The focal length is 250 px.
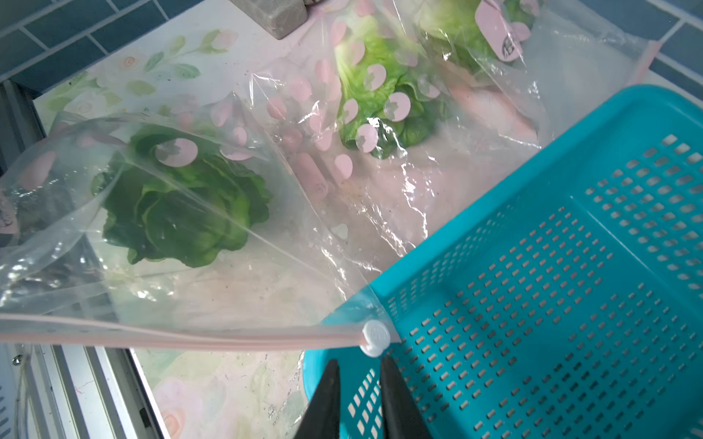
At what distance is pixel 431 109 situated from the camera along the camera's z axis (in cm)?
25.2

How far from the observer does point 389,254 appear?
27.4 centimetres

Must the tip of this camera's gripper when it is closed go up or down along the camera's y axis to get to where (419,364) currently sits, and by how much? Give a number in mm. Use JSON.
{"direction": "down", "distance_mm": 72}

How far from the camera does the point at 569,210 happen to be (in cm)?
27.5

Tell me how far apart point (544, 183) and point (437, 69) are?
15.0 cm

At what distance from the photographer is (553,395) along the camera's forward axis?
22.3cm

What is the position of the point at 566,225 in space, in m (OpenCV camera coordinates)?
(0.232, -0.003, 0.271)

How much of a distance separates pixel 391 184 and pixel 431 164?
0.175ft

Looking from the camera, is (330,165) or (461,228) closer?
(461,228)

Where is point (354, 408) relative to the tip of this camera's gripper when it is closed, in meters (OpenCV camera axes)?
(-0.001, 0.060, 0.067)

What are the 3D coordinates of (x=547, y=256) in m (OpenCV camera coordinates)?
(0.204, 0.029, 0.262)

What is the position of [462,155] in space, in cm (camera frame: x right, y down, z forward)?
(13.1, -8.2, 30.1)

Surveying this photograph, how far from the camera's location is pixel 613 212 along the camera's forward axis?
0.26 meters

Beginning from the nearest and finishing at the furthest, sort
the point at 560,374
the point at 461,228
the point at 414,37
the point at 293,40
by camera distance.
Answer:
the point at 461,228
the point at 560,374
the point at 414,37
the point at 293,40

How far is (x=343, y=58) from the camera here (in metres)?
0.25

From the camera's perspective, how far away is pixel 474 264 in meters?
0.26

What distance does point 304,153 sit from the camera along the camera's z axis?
1.034 ft

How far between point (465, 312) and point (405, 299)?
0.296 feet

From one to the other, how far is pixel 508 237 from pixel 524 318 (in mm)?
77

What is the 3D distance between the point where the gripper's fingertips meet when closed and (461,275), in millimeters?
199

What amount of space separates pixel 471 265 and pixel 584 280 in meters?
0.11

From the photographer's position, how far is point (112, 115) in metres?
0.38

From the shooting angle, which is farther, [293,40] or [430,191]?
[293,40]

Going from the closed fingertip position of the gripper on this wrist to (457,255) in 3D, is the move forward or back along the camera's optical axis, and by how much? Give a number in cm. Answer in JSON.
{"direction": "forward", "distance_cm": 10.8}

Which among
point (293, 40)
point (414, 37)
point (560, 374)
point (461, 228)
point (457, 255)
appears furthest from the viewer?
point (293, 40)

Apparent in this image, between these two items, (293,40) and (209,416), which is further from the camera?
(293,40)

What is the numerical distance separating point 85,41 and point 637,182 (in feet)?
2.66
